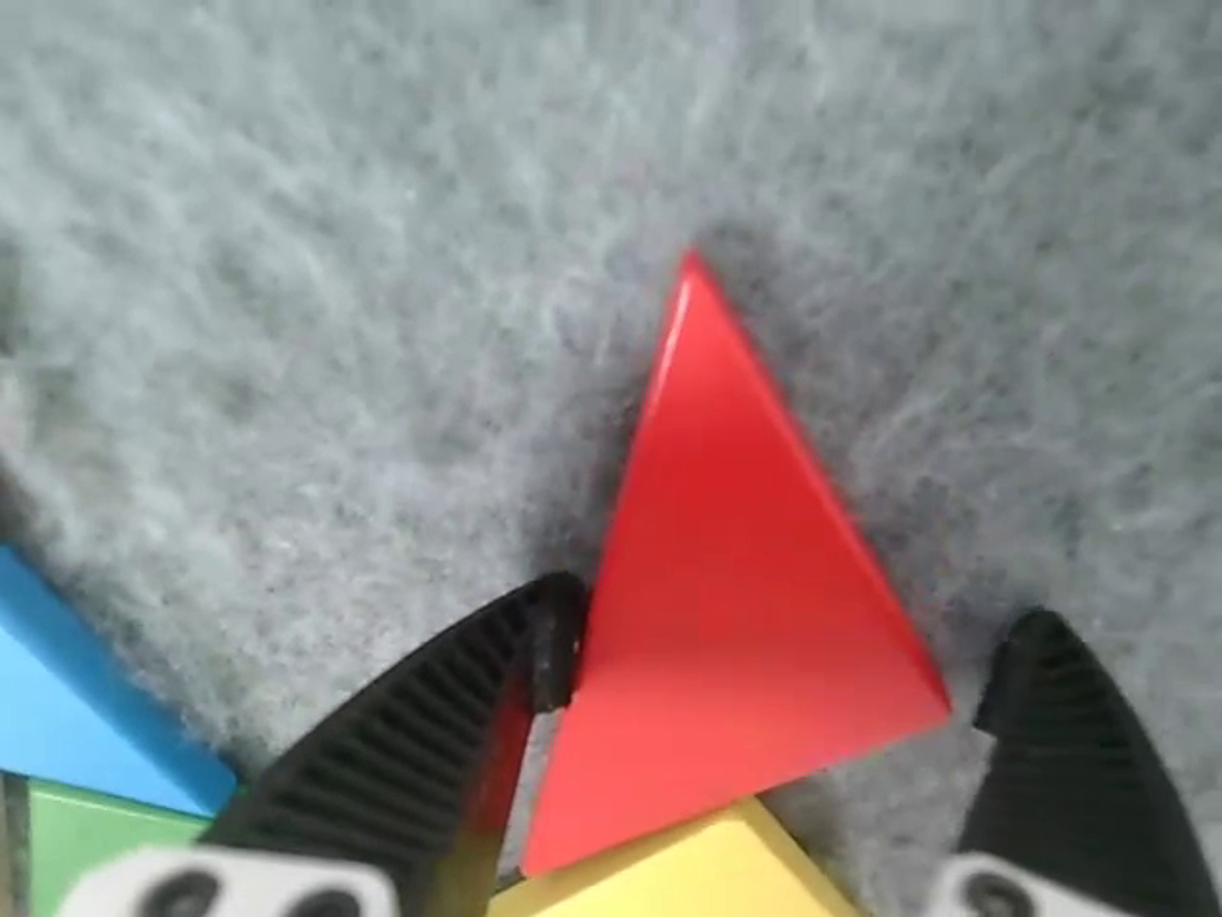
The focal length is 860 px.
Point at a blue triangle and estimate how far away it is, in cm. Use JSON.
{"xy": [79, 726], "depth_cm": 11.4}
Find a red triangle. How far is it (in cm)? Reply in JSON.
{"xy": [757, 658], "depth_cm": 10.7}
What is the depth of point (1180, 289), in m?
0.09
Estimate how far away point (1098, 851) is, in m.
0.08
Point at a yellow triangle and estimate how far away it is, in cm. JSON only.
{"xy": [728, 864], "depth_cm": 12.4}
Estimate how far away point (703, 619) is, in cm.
10.4
